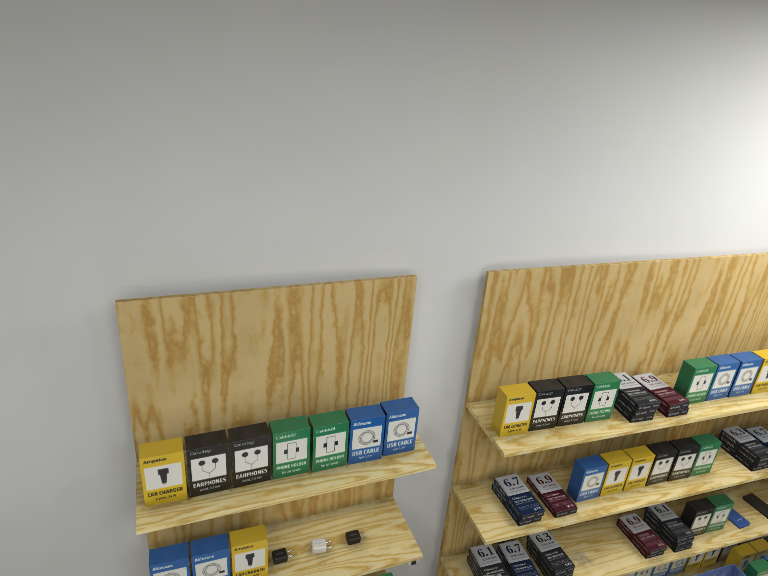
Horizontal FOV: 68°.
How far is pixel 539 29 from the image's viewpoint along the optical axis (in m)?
1.464

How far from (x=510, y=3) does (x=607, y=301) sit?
3.230ft

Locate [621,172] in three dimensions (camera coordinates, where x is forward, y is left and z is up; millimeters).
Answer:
(1734, -725, 353)

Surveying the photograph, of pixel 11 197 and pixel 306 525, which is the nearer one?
pixel 11 197

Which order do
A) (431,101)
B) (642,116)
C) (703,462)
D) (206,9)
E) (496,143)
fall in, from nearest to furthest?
(206,9)
(431,101)
(496,143)
(642,116)
(703,462)

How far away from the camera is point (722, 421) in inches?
94.35

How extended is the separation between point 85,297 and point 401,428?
2.917ft

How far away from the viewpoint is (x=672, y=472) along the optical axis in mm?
2113

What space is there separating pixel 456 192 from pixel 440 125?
0.195 metres

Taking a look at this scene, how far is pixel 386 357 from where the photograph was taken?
169.2 cm

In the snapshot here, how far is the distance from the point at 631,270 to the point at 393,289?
2.713ft

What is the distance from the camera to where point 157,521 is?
1.348 metres

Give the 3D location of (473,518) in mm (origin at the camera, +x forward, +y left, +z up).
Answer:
(1896, -299, -770)

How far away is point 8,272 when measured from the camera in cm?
132.4

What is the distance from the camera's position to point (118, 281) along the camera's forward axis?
4.626 ft

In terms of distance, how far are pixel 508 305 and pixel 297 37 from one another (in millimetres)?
970

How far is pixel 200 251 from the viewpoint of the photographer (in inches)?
56.72

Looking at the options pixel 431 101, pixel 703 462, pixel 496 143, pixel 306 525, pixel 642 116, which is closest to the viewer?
pixel 431 101

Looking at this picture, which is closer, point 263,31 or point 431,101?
point 263,31

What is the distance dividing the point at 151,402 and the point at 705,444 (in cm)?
192.8

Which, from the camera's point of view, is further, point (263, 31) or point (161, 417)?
point (161, 417)

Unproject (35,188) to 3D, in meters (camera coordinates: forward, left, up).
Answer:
(1.267, 0.778, 0.222)

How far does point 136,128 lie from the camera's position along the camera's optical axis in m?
1.277
